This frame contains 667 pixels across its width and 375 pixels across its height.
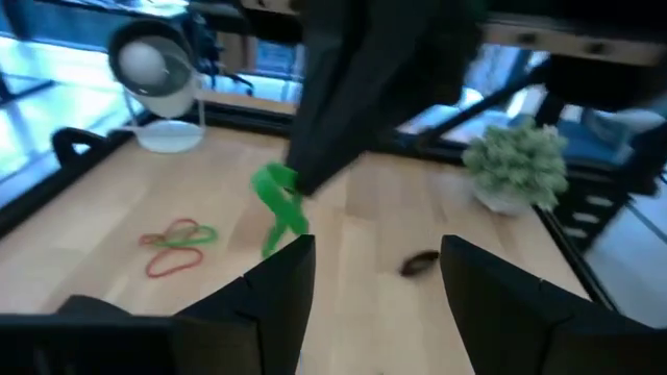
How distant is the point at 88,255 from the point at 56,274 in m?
0.032

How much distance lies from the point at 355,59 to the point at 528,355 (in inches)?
3.86

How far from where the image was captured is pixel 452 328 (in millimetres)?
366

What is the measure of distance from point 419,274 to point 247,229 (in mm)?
229

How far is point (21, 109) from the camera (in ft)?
7.631

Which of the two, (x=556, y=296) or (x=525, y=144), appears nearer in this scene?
(x=556, y=296)

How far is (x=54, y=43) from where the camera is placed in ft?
10.346

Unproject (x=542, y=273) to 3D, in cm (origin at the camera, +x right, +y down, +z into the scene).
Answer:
(28.1, 11.2, 45.7)

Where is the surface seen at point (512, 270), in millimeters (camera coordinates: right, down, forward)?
(41, 18, 78)

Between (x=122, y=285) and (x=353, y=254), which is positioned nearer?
(x=122, y=285)

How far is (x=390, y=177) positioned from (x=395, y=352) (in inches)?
12.89

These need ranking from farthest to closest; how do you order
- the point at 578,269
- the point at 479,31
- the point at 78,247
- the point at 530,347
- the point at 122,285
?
1. the point at 578,269
2. the point at 78,247
3. the point at 122,285
4. the point at 479,31
5. the point at 530,347

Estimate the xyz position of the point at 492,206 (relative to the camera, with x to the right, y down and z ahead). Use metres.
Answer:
(0.251, 0.025, 0.542)

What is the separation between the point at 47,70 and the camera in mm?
2870

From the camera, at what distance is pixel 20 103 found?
2402mm

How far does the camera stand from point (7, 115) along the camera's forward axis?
225.2 cm

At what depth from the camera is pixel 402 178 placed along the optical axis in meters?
0.604

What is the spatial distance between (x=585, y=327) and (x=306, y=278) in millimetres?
61

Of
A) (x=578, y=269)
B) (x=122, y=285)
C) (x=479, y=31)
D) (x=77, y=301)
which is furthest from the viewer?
(x=578, y=269)

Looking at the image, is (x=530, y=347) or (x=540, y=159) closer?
(x=530, y=347)

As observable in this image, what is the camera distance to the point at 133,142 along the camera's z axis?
574 mm

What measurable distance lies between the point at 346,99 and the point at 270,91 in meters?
2.928

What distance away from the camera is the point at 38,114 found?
7.608 feet
